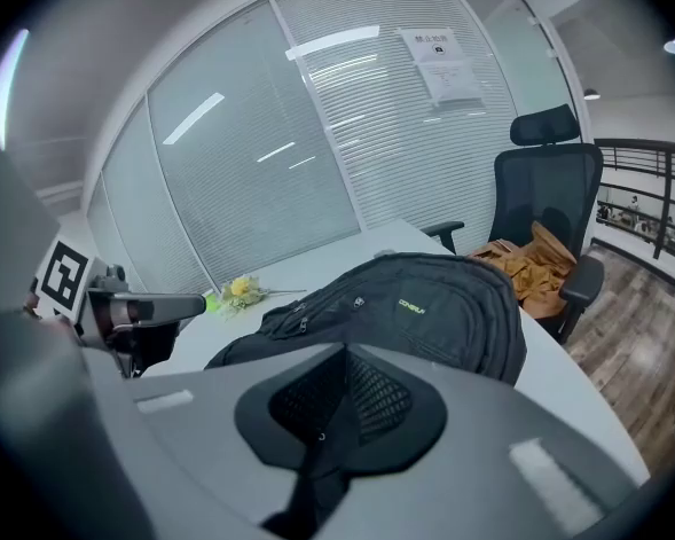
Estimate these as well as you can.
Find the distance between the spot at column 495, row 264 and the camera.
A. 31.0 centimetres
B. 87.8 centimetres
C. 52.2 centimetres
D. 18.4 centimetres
C
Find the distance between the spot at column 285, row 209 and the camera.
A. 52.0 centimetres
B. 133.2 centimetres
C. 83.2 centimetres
C
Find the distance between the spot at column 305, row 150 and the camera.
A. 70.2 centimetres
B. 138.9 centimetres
A
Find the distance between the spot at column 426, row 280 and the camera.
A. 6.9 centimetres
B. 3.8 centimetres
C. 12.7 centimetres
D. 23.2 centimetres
D
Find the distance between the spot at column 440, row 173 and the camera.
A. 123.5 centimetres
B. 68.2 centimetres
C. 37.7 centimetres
B
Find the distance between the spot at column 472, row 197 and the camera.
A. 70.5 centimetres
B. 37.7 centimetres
A
